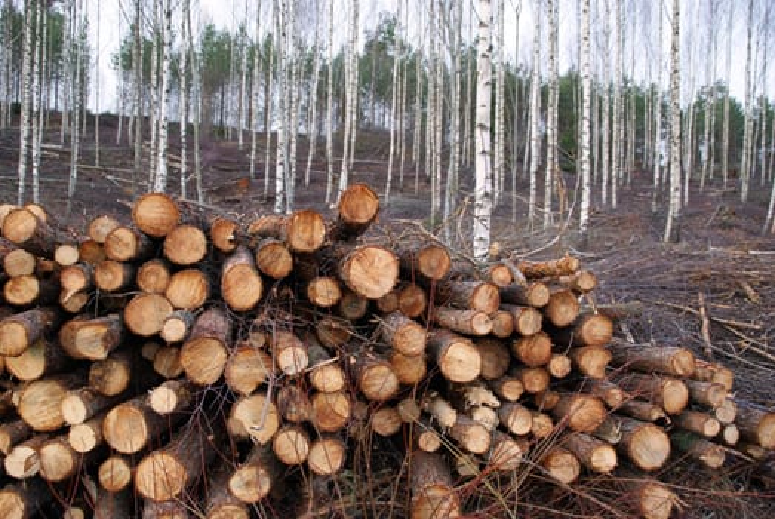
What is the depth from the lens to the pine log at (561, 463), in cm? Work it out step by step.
Opposite edges: (545, 453), (578, 478)
Actual size across the line of sight ~ 22.3 cm
Apparent size = sqrt((578 - 545)**2 + (478 - 453)**2) = 41 px
Focal length ~ 510 px
Depth = focal length * actual size / apparent size = 510 * 22.3 / 41 = 277.4 cm
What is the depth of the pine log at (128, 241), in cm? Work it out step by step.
Opposite edges: (103, 244), (152, 244)
Actual size across the line of sight ~ 27.6 cm
Apparent size = 152 - 103 = 49 px
Depth = focal length * actual size / apparent size = 510 * 27.6 / 49 = 287.3 cm
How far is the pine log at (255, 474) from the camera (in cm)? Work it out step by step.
Opposite edges: (271, 450), (232, 495)
Actual size across the line of sight ~ 29.2 cm
Apparent size = sqrt((271 - 232)**2 + (495 - 450)**2) = 60 px
Depth = focal length * actual size / apparent size = 510 * 29.2 / 60 = 248.2 cm
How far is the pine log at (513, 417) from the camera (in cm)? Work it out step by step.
Opposite edges: (499, 419), (532, 419)
Actual size across the line of sight ~ 18.8 cm
Apparent size = 532 - 499 = 33 px
Depth = focal length * actual size / apparent size = 510 * 18.8 / 33 = 290.5 cm
